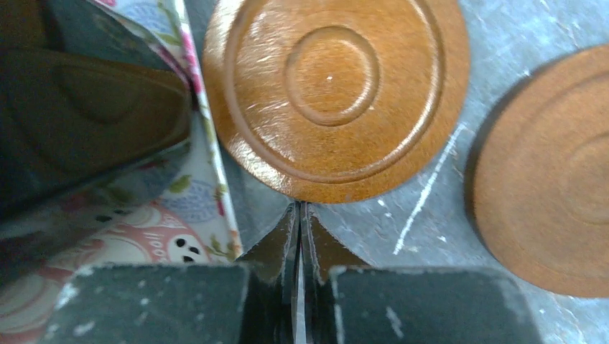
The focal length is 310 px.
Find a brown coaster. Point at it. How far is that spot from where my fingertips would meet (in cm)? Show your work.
Where the fingertips would meet: pixel (299, 208), depth ≈ 15.0 cm
Brown coaster: pixel (335, 74), depth ≈ 13.2 cm
Forward = object depth - fingertip depth = 13.2 - 15.0 = -1.8 cm
Right of the fingertips ≈ 1.5 cm
Down from the fingertips ≈ -5.9 cm
Total distance = √(forward² + right² + down²) = √((-1.8)² + 1.5² + (-5.9)²) = 6.3 cm
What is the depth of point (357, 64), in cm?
13.0
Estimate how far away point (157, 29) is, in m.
0.140
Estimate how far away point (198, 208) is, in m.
0.158
